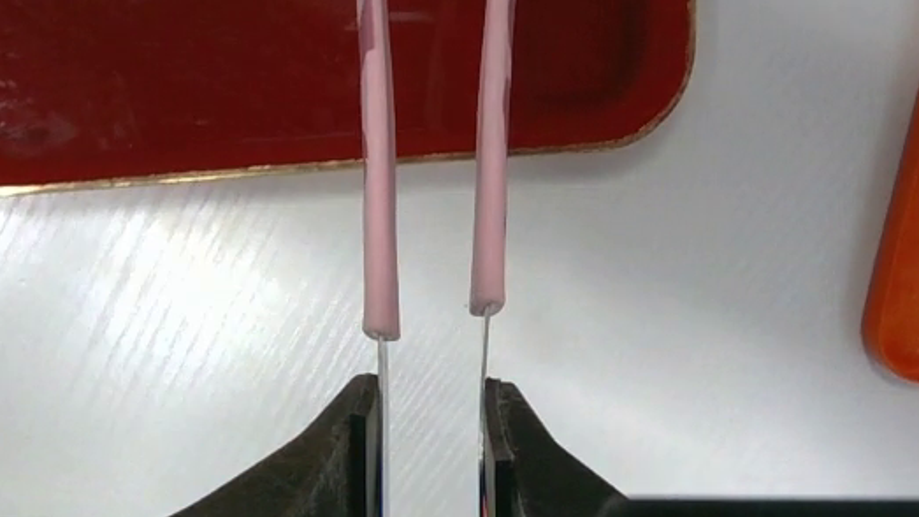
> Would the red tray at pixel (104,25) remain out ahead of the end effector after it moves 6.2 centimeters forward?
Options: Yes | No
Yes
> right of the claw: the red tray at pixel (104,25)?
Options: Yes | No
No
